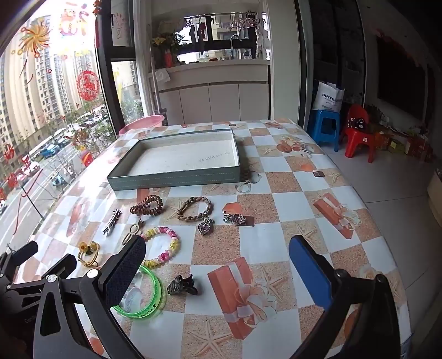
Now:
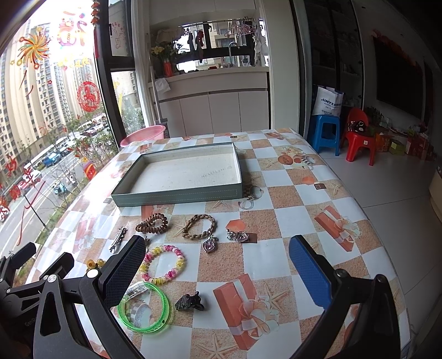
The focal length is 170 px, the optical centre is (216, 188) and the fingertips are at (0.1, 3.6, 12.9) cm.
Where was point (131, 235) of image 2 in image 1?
[125, 218]
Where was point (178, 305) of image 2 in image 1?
[171, 288]
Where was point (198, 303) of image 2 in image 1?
[191, 286]
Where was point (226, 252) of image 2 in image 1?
[221, 234]
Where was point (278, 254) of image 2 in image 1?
[275, 238]
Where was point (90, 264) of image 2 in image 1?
[82, 248]
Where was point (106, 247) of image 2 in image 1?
[100, 229]
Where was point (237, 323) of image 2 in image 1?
[233, 309]
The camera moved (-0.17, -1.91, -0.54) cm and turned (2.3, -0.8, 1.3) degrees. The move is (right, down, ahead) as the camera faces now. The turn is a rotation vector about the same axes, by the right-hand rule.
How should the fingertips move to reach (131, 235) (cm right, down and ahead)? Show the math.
In image 1: (125, 218)
Lens distortion: too large to triangulate
Depth by eye ≈ 28.0 cm
Right of the camera ≈ -15.9 cm
Down from the camera ≈ 8.8 cm
Offset = (right, down, depth) − fingertips = (-15.9, 8.8, 28.0) − (0.1, 3.6, 12.9) = (-16.0, 5.2, 15.1) cm
Would the fingertips close on that exact spot? no
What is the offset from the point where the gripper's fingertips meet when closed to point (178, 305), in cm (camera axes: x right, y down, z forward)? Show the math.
In image 1: (171, 288)
Lens distortion: too large to triangulate
Depth by eye ≈ 17.0 cm
Right of the camera ≈ -4.6 cm
Down from the camera ≈ 14.3 cm
Offset = (right, down, depth) − fingertips = (-4.6, 14.3, 17.0) − (0.1, 3.6, 12.9) = (-4.7, 10.7, 4.1) cm
Would the fingertips close on that exact spot? no
